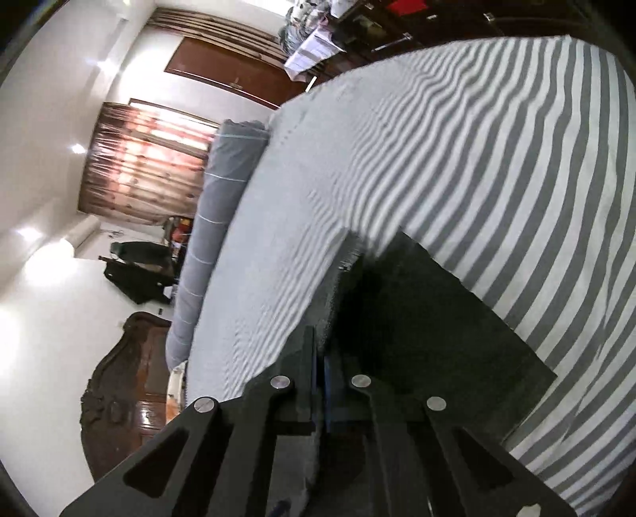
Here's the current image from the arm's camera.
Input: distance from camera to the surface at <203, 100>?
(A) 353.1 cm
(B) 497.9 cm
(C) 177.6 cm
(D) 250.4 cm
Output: (D)
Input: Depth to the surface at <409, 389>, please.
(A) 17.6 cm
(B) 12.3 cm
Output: (B)
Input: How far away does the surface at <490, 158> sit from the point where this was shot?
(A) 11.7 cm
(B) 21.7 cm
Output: (A)
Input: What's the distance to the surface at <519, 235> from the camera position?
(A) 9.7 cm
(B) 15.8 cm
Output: (A)
